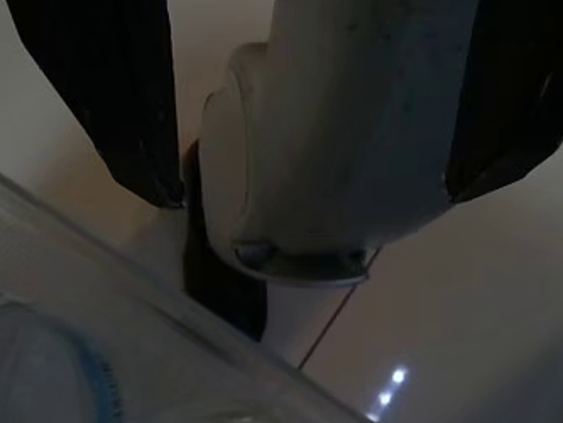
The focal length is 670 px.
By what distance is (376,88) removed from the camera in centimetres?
15.9

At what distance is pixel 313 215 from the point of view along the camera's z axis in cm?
24.3

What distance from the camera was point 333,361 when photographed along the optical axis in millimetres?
605

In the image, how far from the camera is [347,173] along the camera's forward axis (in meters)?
0.204

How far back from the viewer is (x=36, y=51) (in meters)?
0.083

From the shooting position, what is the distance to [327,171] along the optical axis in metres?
0.208

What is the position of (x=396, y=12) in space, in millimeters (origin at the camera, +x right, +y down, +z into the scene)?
(23, -39, 137)

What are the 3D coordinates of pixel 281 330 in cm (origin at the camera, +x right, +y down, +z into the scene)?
(0.0, 10.9, 60.3)

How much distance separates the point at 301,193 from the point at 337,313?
1.318ft

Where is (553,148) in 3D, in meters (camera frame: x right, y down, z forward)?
(0.038, -0.009, 0.096)

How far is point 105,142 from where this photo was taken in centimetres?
9.7

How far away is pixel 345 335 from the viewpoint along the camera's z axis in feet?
2.013

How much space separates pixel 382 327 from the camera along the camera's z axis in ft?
2.038
